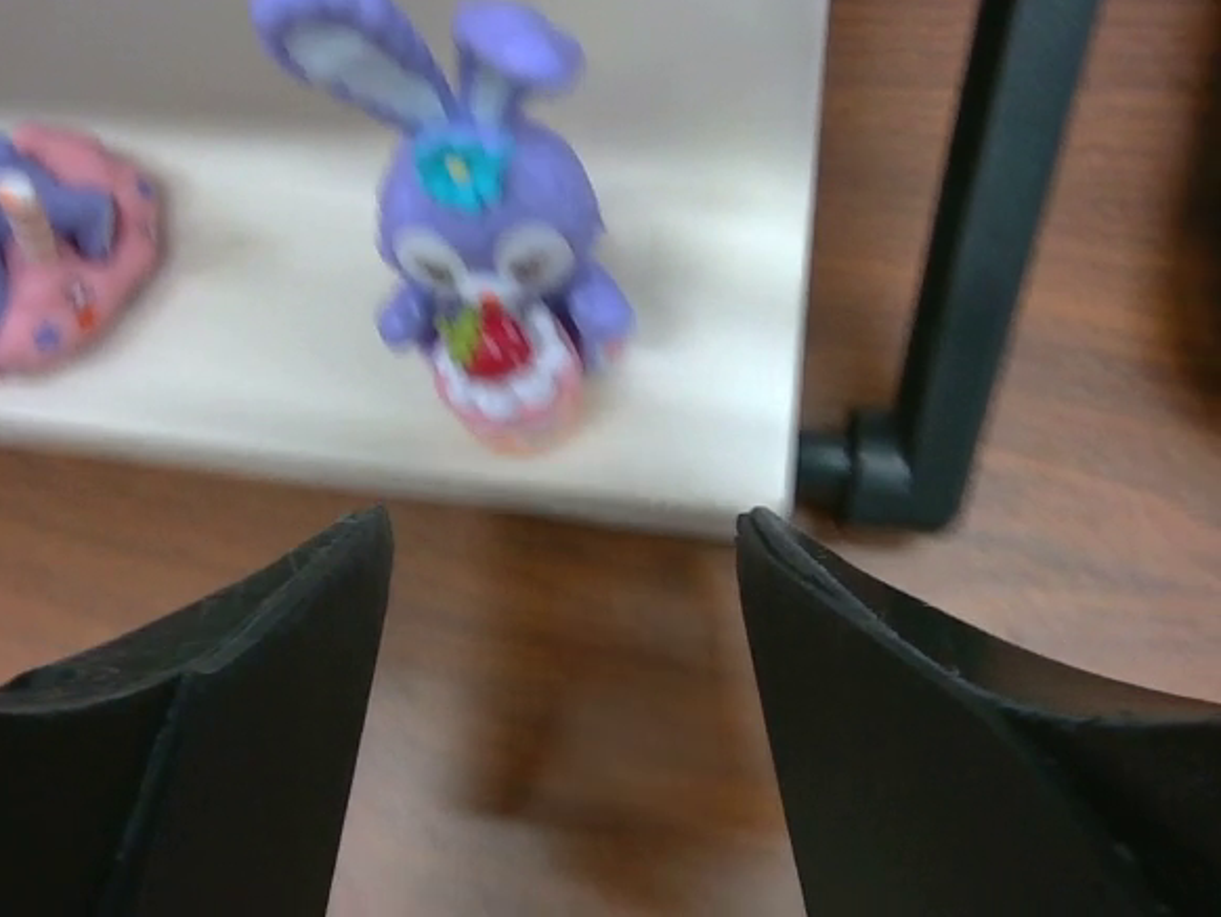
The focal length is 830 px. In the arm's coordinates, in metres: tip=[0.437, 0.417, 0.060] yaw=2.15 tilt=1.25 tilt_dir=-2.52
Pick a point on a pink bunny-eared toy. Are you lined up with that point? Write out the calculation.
Pink bunny-eared toy: pixel (15, 254)
Where the gripper would land if it went straight down: (585, 567)
Gap right in the image ≈ -0.103 m
Gap up in the image ≈ 0.052 m
Image right, in the arm's axes = (cos(yaw), sin(yaw)) = (cos(2.15), sin(2.15)) = (-0.547, 0.837)
Image up, in the arm's axes = (-sin(yaw), cos(yaw)) = (-0.837, -0.547)
Move = gap right × image right + gap up × image up = -0.103 × (-0.547, 0.837) + 0.052 × (-0.837, -0.547) = (0.013, -0.115) m
New position = tip + move = (0.437, 0.417) + (0.013, -0.115) = (0.450, 0.302) m
Distance to move = √(0.013² + (-0.115)²) = 0.116 m
Lined up (within 0.02 m)? 0.116 ≥ 0.02, so no
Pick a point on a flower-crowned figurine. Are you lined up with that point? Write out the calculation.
Flower-crowned figurine: pixel (491, 229)
Where the gripper would land if it went straight down: (585, 567)
Gap right in the image ≈ -0.003 m
Gap up in the image ≈ 0.035 m
Image right, in the arm's axes = (cos(yaw), sin(yaw)) = (cos(2.15), sin(2.15)) = (-0.547, 0.837)
Image up, in the arm's axes = (-sin(yaw), cos(yaw)) = (-0.837, -0.547)
Move = gap right × image right + gap up × image up = -0.003 × (-0.547, 0.837) + 0.035 × (-0.837, -0.547) = (-0.028, -0.022) m
New position = tip + move = (0.437, 0.417) + (-0.028, -0.022) = (0.409, 0.395) m
Distance to move = √((-0.028)² + (-0.022)²) = 0.036 m
Lined up (within 0.02 m)? 0.036 ≥ 0.02, so no
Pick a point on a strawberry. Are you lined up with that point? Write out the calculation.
Strawberry: pixel (487, 340)
Where the gripper would land if it went straight down: (585, 567)
Gap right in the image ≈ -0.008 m
Gap up in the image ≈ 0.027 m
Image right, in the arm's axes = (cos(yaw), sin(yaw)) = (cos(2.15), sin(2.15)) = (-0.547, 0.837)
Image up, in the arm's axes = (-sin(yaw), cos(yaw)) = (-0.837, -0.547)
Move = gap right × image right + gap up × image up = -0.008 × (-0.547, 0.837) + 0.027 × (-0.837, -0.547) = (-0.018, -0.021) m
New position = tip + move = (0.437, 0.417) + (-0.018, -0.021) = (0.419, 0.396) m
Distance to move = √((-0.018)² + (-0.021)²) = 0.028 m
Lined up (within 0.02 m)? 0.028 ≥ 0.02, so no
